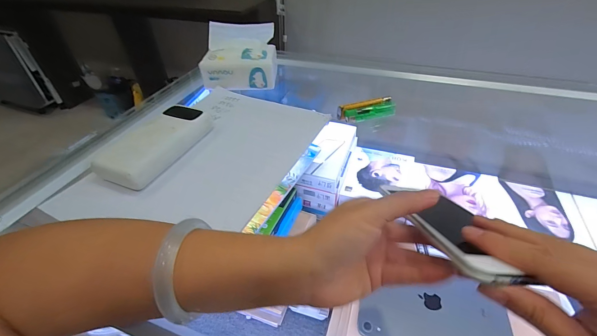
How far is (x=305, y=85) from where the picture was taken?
0.85 m

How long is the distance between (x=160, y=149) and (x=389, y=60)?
1.46 m

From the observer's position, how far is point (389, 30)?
1.46 metres

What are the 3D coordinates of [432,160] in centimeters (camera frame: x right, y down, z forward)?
(30.8, -1.7, 66.2)

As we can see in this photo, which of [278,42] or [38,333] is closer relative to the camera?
[38,333]

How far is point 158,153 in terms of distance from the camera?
0.33 metres

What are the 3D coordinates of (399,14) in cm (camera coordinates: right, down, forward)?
(49.1, -75.1, 140.8)

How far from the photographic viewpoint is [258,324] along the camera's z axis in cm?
47.0

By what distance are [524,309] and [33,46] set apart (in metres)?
2.92

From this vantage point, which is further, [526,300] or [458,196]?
[458,196]

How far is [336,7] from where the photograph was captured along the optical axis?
141.6 cm

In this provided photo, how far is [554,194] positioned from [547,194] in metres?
0.01

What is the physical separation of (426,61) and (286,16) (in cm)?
74.1

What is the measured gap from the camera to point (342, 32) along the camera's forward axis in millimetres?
1488

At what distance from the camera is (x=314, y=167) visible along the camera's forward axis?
21.91 inches

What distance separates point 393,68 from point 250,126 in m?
1.35

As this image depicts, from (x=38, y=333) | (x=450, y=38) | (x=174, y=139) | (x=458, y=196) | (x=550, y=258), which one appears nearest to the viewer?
(x=550, y=258)

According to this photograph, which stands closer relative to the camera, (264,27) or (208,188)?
(208,188)

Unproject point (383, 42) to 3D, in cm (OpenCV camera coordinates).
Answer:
(43.6, -64.8, 149.2)

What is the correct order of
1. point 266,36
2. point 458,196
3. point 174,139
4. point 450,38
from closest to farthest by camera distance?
point 174,139, point 266,36, point 458,196, point 450,38

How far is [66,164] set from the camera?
0.36 meters

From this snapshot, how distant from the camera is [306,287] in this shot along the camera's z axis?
0.19 meters

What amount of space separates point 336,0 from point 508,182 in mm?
1174
